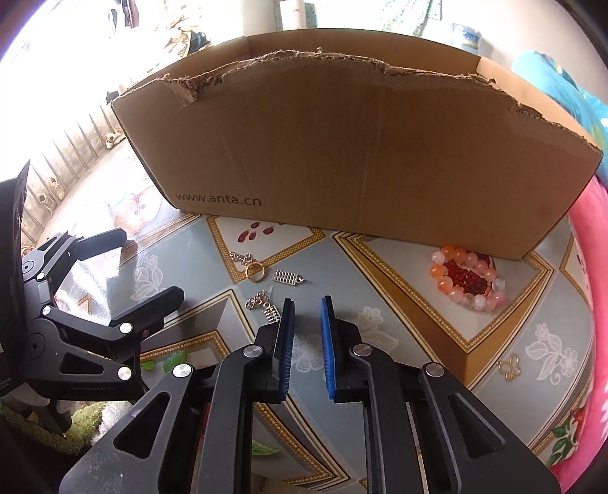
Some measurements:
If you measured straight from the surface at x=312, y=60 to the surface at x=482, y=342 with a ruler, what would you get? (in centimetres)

Approx. 17.0 centimetres

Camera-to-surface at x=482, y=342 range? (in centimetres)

Approx. 10.7 centimetres

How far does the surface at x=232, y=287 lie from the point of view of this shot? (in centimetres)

Approx. 14.0 centimetres

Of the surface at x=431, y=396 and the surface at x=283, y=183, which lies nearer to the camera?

The surface at x=431, y=396

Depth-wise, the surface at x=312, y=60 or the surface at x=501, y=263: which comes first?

The surface at x=312, y=60

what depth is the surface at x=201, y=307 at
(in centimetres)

Approx. 13.3 centimetres

